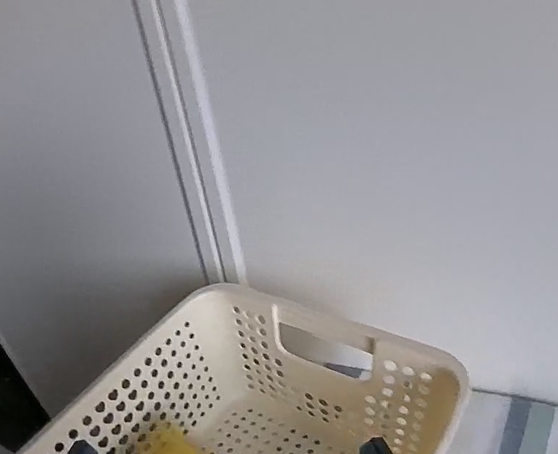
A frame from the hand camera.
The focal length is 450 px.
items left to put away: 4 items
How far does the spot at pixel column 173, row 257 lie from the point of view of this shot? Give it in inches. 14.2
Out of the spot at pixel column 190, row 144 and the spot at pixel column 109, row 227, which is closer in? spot at pixel column 190, row 144
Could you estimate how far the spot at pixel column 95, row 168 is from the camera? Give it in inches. 13.3
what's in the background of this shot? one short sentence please there are plain, pale grey-white panels with a vertical seam between them.
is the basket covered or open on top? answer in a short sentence the basket is open on top, with no lid.
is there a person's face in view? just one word no
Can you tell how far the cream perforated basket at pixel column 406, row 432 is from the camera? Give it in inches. 9.9
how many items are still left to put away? 4 items
